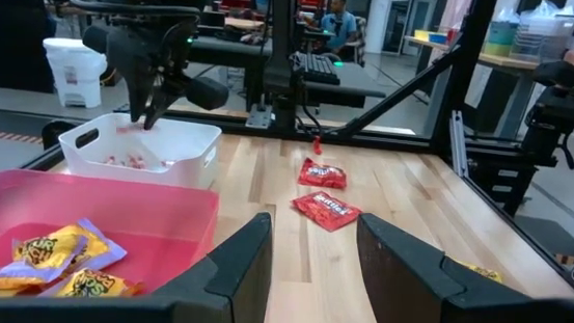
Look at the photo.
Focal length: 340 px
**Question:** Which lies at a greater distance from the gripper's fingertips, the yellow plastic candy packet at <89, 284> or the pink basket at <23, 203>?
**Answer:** the pink basket

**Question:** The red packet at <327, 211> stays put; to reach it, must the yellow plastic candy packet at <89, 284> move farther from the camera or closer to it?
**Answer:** farther

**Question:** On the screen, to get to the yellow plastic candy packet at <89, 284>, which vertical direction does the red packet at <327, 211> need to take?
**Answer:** down

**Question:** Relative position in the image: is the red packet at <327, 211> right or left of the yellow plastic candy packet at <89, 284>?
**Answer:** right

